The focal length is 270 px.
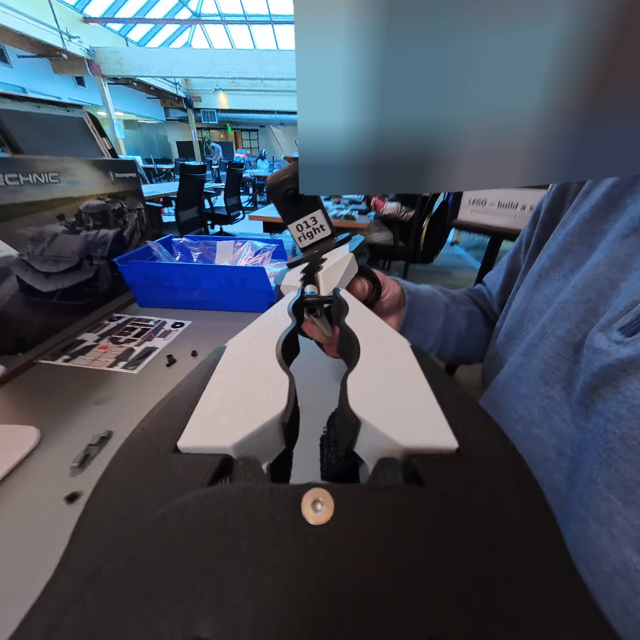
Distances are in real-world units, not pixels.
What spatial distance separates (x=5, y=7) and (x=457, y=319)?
27.418 ft

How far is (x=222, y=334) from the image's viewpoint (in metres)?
0.475

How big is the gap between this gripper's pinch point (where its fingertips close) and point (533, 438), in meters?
0.222

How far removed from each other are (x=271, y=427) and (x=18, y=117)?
88.9 cm

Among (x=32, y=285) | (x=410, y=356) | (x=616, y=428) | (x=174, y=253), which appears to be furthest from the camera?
(x=174, y=253)

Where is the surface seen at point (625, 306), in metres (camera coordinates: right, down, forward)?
(0.200, -0.009, 0.176)

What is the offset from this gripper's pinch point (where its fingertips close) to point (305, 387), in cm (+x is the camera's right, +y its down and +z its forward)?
(-2.1, 10.8, 21.9)

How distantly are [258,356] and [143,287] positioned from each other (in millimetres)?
541

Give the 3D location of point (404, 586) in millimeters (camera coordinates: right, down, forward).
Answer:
(13, 40, 40)

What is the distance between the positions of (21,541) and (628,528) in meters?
0.413

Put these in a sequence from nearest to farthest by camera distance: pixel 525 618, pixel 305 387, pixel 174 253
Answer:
1. pixel 525 618
2. pixel 305 387
3. pixel 174 253

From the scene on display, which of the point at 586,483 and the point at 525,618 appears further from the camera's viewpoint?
the point at 586,483

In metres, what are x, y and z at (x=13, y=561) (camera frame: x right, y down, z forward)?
(-0.228, 0.180, 0.200)

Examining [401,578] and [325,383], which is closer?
[401,578]

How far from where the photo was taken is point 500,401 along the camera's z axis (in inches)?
10.61

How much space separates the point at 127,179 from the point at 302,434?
65.6 centimetres

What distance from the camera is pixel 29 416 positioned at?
311 millimetres

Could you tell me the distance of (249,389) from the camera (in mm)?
77

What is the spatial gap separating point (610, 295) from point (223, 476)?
10.53 inches

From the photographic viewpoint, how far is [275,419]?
0.069 m

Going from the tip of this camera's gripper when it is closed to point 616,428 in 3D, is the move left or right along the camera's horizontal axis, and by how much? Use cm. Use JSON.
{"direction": "right", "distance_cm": 18.1}

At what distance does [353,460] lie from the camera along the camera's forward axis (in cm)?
27.0

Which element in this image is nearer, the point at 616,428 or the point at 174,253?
the point at 616,428

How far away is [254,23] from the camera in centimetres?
483.1

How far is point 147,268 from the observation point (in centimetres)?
49.3

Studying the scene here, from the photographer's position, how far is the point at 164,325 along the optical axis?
0.490 m

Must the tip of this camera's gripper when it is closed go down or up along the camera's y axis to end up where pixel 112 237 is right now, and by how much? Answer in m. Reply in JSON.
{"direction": "up", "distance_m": 0.155}
